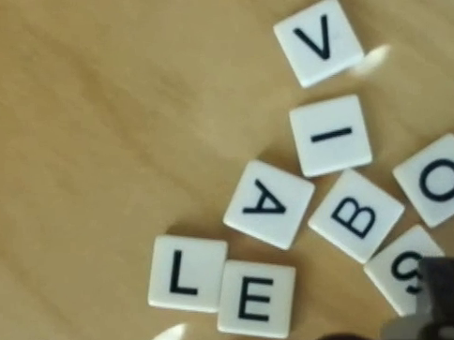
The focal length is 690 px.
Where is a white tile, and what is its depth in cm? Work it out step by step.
Pixel: (314, 34)
Edge pixels: (303, 10), (335, 74)
Apparent size = √((335 - 303)² + (74 - 10)²) = 72 px
True size ≈ 1.9 cm
Depth = focal length · true size / apparent size = 690 · 1.9 / 72 = 18.2 cm
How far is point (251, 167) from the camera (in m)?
0.178
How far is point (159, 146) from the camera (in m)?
0.184
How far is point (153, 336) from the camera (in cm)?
18.1
